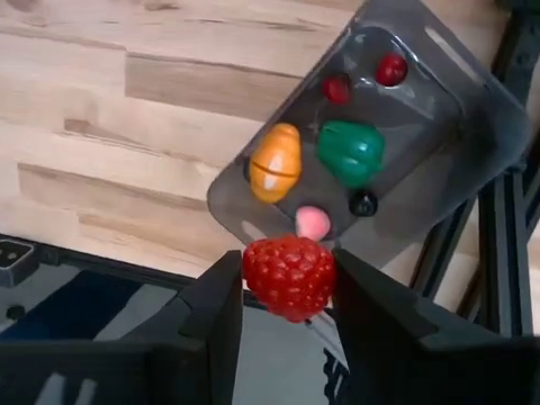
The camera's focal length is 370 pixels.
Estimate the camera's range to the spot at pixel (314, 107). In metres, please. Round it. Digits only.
0.32
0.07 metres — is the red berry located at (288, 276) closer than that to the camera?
no
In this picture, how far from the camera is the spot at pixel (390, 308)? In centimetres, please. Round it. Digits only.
7
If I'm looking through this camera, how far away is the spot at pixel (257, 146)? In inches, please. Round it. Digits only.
12
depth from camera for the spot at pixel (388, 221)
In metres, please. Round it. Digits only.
0.35
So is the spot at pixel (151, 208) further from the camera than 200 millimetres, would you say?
yes
